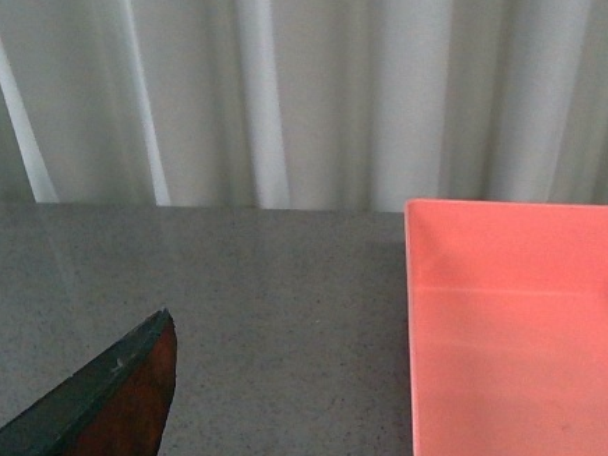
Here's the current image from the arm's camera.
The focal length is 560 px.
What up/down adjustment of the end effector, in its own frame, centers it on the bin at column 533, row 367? down by 30.1 centimeters
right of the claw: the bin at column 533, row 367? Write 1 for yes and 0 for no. 1
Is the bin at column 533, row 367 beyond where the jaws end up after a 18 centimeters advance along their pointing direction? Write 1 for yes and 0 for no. 1
